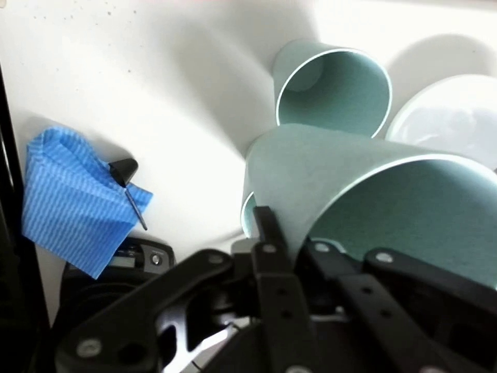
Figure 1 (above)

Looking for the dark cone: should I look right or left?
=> left
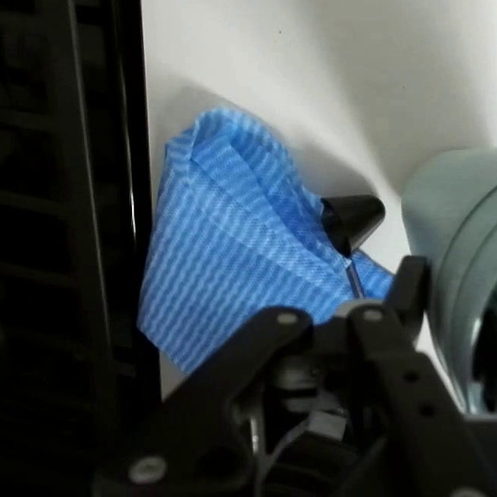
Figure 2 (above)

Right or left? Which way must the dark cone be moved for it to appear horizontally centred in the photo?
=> left
